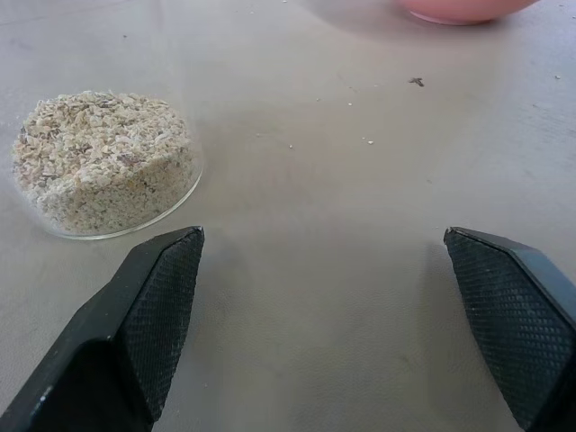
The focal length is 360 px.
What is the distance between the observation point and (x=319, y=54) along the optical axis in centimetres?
18.9

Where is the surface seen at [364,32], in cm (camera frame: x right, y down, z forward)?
(4.3, -11.0, 20.7)

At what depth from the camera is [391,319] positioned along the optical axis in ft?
0.31

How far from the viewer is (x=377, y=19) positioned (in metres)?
0.22

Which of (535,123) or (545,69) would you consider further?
(545,69)

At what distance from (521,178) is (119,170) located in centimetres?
13.7

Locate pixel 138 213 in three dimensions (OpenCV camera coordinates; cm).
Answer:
(-5.0, -0.2, 11.7)

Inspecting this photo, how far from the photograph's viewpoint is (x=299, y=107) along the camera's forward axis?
0.514 ft

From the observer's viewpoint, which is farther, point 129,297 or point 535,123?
point 535,123

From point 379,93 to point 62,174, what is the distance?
5.22 inches

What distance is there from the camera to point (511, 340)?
0.231 feet

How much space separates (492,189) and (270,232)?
0.08 metres

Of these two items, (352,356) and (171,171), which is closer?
(352,356)

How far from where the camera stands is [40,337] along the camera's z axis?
93 mm

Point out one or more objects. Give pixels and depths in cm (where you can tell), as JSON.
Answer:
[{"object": "glass mug", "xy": [108, 193]}, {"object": "bowl", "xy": [463, 10]}, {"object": "oatmeal", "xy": [99, 157], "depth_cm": 11.0}]

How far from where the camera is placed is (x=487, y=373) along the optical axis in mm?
86

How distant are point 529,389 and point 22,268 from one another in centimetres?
13.6

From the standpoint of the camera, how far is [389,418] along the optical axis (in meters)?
0.08
